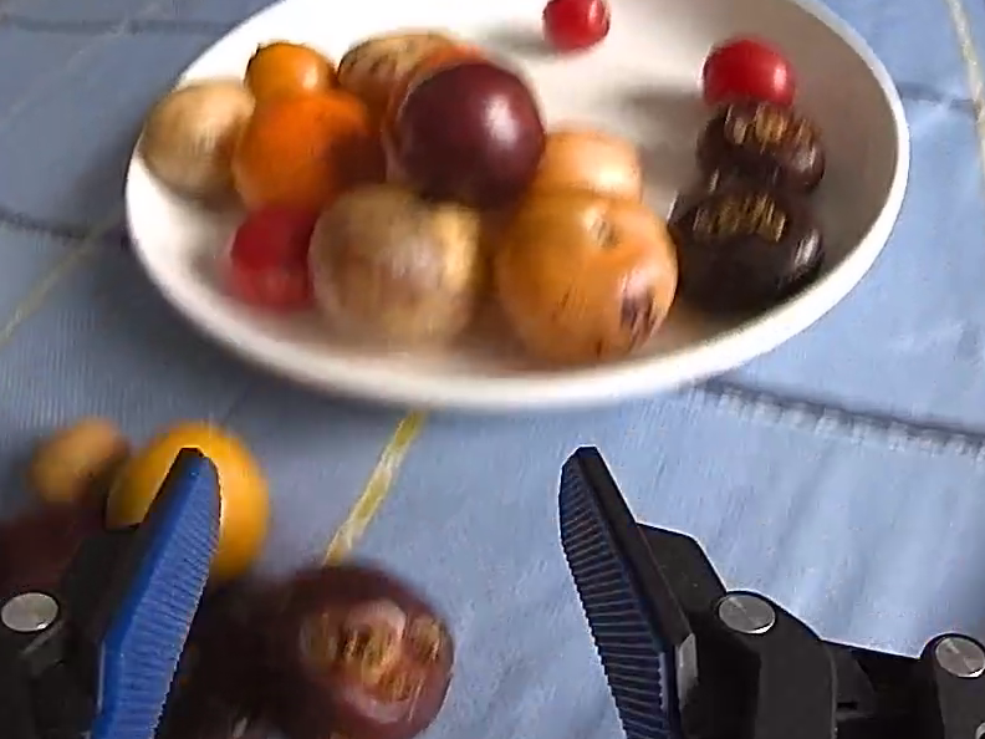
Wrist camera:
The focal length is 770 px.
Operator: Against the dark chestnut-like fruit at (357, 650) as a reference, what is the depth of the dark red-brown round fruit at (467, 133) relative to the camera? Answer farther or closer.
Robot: farther
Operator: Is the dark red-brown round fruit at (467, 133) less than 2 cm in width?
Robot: no
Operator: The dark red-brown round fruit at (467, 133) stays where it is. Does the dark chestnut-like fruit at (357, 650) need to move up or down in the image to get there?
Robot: up
